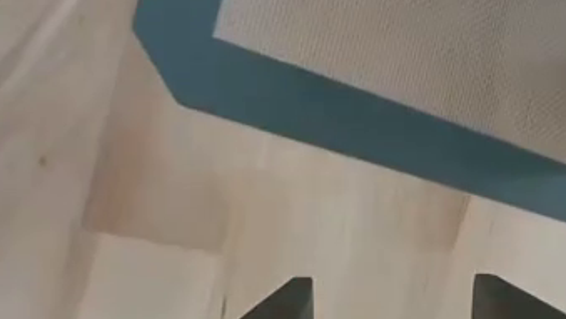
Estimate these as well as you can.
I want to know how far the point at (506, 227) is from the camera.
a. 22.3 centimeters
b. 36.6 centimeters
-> a.
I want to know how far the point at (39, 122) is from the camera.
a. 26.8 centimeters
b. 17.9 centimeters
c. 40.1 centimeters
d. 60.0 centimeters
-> b.
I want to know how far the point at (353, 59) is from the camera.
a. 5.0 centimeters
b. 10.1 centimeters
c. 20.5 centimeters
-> c.
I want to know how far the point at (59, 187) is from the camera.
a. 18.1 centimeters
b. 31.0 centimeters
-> a.
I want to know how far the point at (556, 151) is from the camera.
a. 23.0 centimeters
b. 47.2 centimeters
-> a.
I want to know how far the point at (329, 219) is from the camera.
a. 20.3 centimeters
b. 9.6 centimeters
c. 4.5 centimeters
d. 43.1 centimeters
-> a.
